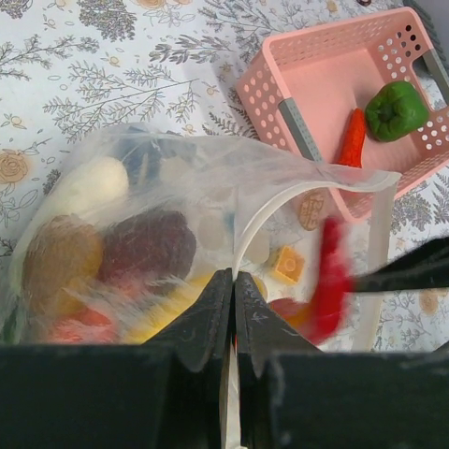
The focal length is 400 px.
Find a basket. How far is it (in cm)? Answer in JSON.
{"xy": [320, 69], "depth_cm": 54.6}
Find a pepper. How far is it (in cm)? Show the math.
Pixel: (398, 111)
Edge pixels: (380, 89), (407, 134)
Span in the image = √((407 - 380)² + (134 - 89)²) = 52 px
Actual span ≈ 6.9 cm
Distance = focal length · actual span / span in the image = 400 · 6.9 / 52 = 53.1 cm
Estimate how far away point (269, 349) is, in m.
0.078
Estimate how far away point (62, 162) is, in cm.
36.1
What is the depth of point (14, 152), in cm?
34.3
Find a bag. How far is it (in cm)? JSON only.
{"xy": [80, 284], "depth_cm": 27.0}
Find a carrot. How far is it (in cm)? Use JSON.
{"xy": [351, 153], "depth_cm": 51.4}
